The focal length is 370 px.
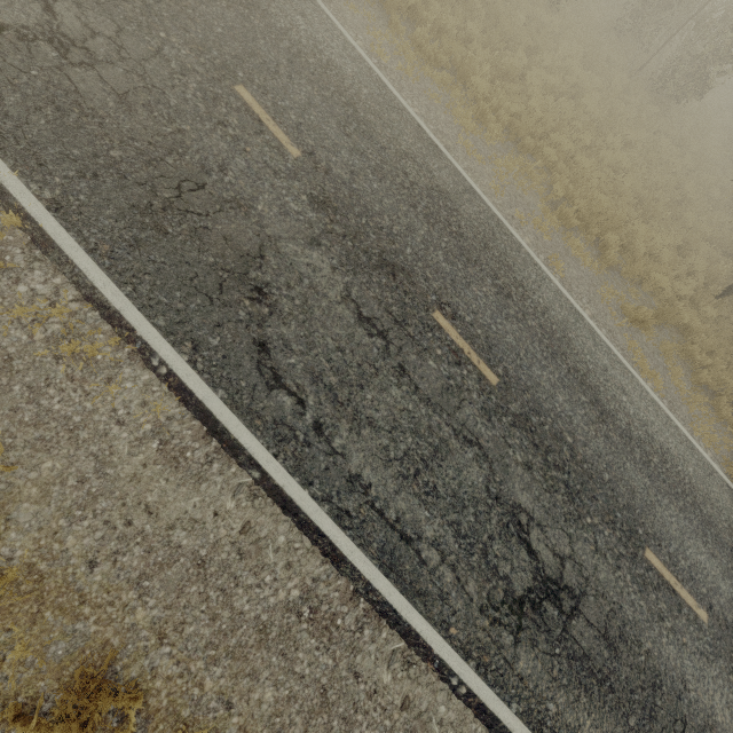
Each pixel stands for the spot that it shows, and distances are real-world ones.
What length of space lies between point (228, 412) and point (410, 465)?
8.44 ft

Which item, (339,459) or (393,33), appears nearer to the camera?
(339,459)

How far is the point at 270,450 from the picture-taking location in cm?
455

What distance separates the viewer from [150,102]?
5.31 meters

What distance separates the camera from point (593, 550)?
609 cm

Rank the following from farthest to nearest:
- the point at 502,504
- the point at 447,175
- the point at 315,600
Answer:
the point at 447,175
the point at 502,504
the point at 315,600

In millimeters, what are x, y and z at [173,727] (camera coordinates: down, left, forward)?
(3472, 1854, 3521)

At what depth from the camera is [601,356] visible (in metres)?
8.09

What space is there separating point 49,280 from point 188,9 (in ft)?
17.7

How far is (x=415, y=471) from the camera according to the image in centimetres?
522

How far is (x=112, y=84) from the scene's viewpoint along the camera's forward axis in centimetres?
516

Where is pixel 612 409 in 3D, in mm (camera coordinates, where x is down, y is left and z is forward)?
(887, -5072, 7566)

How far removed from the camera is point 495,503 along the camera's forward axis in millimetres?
5586

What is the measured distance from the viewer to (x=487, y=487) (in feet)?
18.4

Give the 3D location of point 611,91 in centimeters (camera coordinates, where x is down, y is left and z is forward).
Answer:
(-1062, -942, 1412)

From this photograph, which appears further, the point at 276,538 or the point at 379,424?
the point at 379,424

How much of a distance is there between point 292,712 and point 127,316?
480 cm

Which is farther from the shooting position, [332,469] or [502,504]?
[502,504]

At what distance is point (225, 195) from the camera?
534 centimetres

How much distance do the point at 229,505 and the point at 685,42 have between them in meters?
21.1

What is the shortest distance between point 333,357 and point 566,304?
19.4 ft

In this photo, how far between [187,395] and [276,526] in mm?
1905

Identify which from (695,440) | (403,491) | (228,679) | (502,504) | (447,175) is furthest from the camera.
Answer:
(695,440)
